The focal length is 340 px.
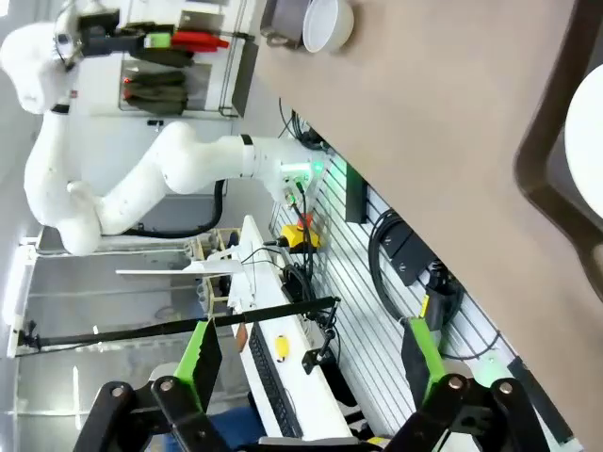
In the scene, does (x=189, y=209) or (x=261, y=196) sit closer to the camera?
(x=261, y=196)

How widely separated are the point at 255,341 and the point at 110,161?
434.6cm

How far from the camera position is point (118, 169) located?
14.589ft

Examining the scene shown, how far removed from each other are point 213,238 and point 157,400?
131.64 inches

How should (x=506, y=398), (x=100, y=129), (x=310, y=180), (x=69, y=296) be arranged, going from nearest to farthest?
(x=506, y=398) → (x=310, y=180) → (x=69, y=296) → (x=100, y=129)

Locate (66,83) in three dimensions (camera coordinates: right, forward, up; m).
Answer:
(-0.433, 0.468, 0.271)

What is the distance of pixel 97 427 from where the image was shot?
69mm

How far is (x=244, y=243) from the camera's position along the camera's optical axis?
125.6 cm

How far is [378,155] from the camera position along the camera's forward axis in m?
0.46

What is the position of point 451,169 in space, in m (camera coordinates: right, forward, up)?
(0.159, 0.346, 0.070)

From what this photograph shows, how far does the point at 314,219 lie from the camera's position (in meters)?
0.92

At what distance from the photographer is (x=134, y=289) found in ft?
11.74

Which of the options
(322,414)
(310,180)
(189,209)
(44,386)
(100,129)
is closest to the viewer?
(322,414)

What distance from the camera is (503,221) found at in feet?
0.96

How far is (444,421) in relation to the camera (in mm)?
76

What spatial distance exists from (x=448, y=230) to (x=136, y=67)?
4.58m

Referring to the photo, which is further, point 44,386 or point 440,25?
point 44,386

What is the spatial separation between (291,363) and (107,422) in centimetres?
89.5

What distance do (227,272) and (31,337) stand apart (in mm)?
634

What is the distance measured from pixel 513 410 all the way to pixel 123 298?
4.06m

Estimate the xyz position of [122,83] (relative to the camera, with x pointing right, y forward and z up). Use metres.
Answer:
(-2.397, 3.713, 1.956)

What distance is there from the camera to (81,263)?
3539 mm

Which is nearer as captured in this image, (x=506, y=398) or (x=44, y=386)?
(x=506, y=398)
